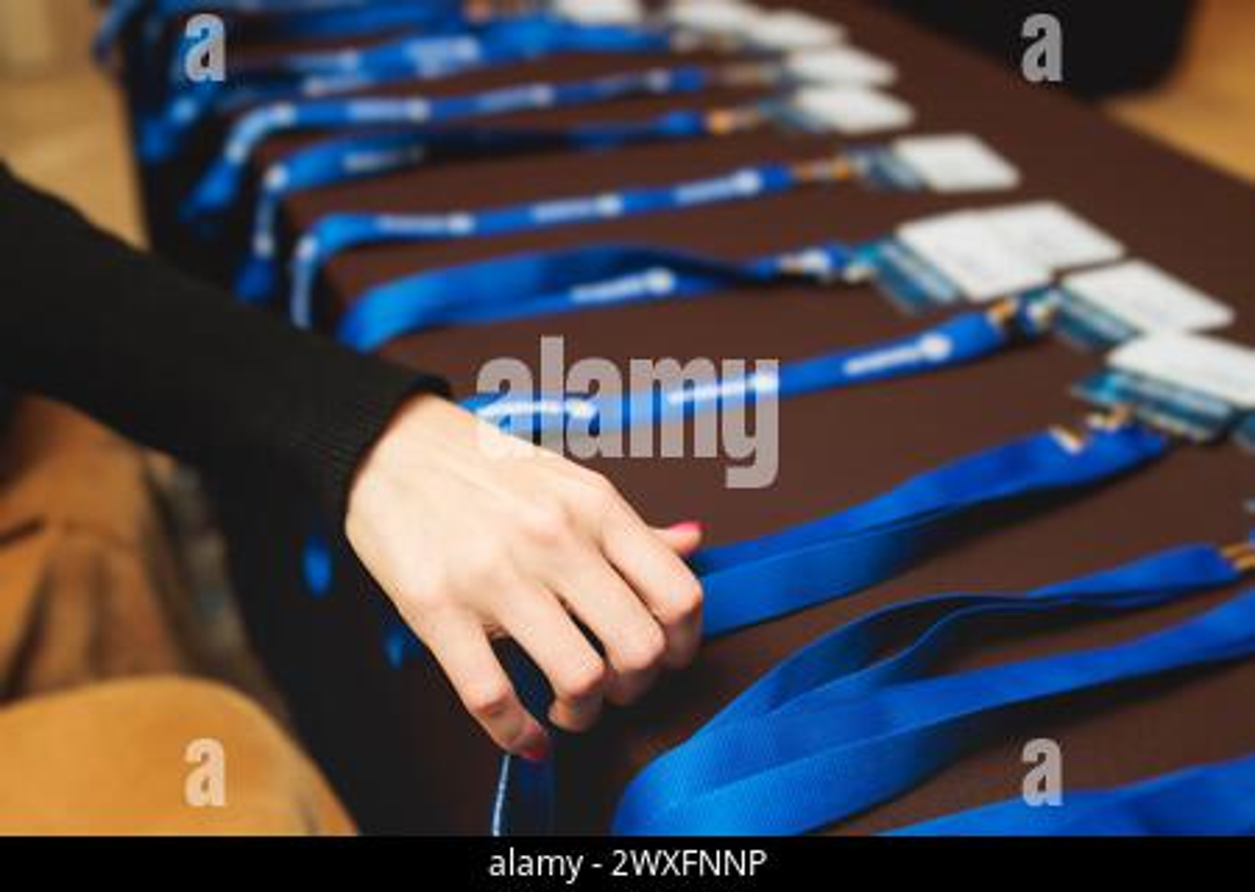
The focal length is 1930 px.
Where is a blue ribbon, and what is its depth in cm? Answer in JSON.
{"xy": [573, 288], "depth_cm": 114.4}
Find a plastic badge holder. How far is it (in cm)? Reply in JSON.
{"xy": [1133, 305], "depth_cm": 111.7}
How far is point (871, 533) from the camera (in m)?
0.911
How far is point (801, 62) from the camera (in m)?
1.481
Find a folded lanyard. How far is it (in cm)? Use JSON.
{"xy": [902, 525], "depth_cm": 92.0}
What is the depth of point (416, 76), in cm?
144.1
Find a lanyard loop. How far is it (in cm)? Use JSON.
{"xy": [542, 216], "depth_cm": 121.1}
